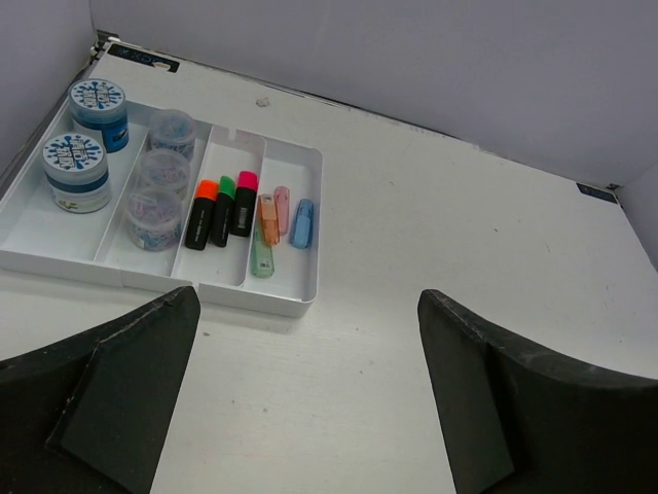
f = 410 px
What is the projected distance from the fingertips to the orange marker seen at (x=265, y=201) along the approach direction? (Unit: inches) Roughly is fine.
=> roughly 13 inches
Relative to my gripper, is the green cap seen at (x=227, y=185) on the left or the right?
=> left
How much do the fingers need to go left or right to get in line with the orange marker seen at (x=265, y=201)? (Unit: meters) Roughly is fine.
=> 0.07 meters to the left
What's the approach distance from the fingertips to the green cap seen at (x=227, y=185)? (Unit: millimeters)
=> roughly 333 millimeters
